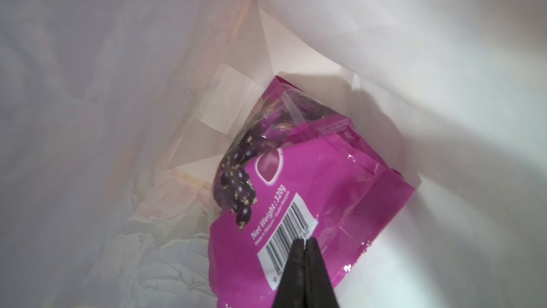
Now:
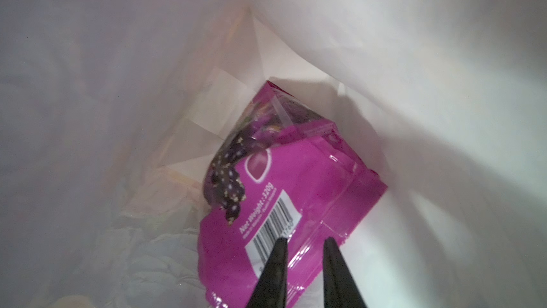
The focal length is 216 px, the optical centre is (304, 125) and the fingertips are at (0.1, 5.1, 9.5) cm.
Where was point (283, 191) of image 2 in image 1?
[297, 194]
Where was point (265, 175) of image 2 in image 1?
[276, 177]
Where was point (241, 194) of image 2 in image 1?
[251, 196]
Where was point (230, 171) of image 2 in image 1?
[239, 172]
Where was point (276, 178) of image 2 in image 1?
[288, 179]
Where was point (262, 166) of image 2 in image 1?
[273, 167]
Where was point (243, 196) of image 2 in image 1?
[254, 199]
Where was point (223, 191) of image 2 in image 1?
[233, 194]
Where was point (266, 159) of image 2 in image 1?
[278, 160]
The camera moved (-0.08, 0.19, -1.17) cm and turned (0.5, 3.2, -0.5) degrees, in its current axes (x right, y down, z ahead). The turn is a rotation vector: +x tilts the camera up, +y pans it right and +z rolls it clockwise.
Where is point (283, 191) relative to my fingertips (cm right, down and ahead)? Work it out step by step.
Match in image 1: (297, 194)
Lens distortion: small
With the camera's turn undone = (297, 194) rotated by (-0.5, -3.2, 0.5) degrees = (284, 196)
Shift in y = 196 - 191 = 5 px, too small to triangulate
Estimated depth ≈ 15.7 cm
Right of the camera ≈ -1.5 cm
Down from the camera ≈ 4.5 cm
From the fingertips = (right, down, depth) - fingertips = (-1.5, 4.5, 15.7) - (0.1, 5.1, 9.5) = (-1.6, -0.6, 6.2) cm
If I closed now, would that point be between the fingertips? no
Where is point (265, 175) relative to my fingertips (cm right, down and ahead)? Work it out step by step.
Match in image 1: (276, 177)
Lens distortion: small
With the camera's turn undone = (276, 177) rotated by (-0.5, -3.2, 0.5) degrees = (263, 179)
Shift in y = 179 - 175 = 4 px, too small to triangulate
Estimated depth ≈ 16.6 cm
Right of the camera ≈ -3.0 cm
Down from the camera ≈ 3.6 cm
From the fingertips = (right, down, depth) - fingertips = (-3.0, 3.6, 16.6) - (0.1, 5.1, 9.5) = (-3.1, -1.5, 7.1) cm
If I closed now, would that point be between the fingertips? no
